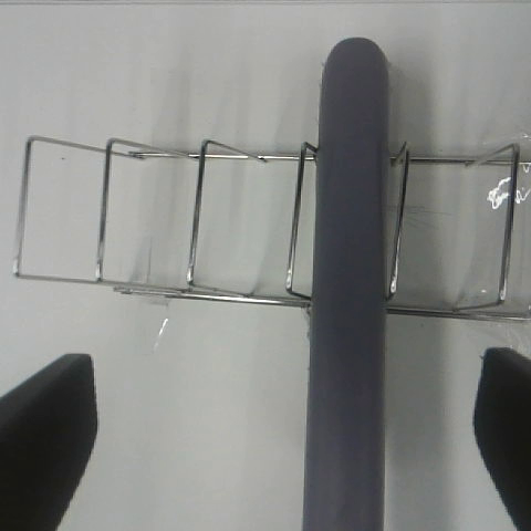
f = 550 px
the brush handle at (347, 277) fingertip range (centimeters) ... 11.0
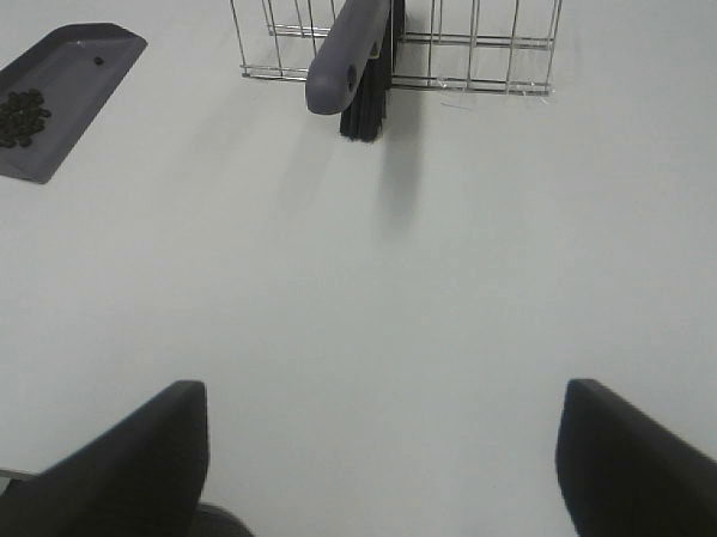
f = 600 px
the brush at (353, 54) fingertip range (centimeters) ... 30.8
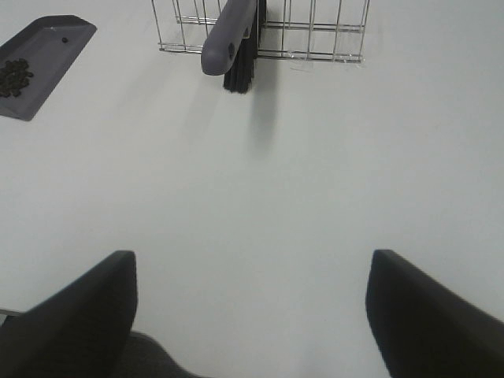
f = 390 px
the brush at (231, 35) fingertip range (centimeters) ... 30.8
